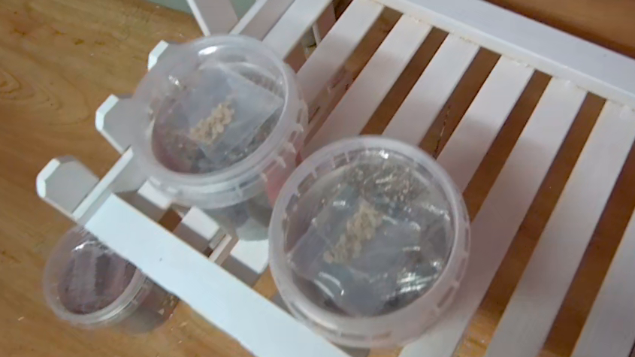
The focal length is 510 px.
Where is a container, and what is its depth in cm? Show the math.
Position in the image: (372, 218)
Edge pixels: (369, 137), (369, 347)
Size in the image = 347 - 137 = 210 px
Physical size ≈ 7.0 cm
Depth = focal length * physical size / size in the image = 510 * 7.0 / 210 = 17.0 cm
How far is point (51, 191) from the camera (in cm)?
22.8
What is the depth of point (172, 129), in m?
0.201
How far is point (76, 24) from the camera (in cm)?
50.9
